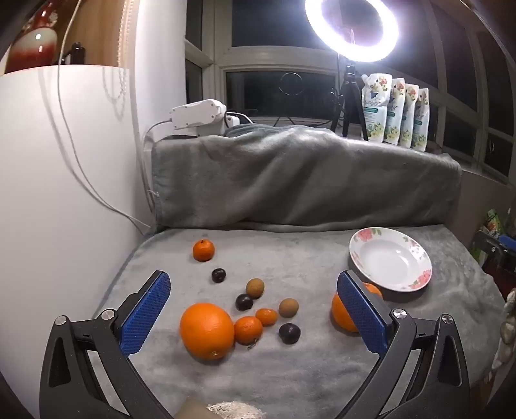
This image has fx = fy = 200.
- Sorting objects by depth in ascending order, with depth measured from the camera, which comes last, the mandarin located at 203,250 or the big orange located at 206,330?
- the mandarin
- If they were matching objects, which would take up more pixels in this wrist-camera shot, the mandarin located at 203,250 or the big orange located at 206,330?
- the big orange
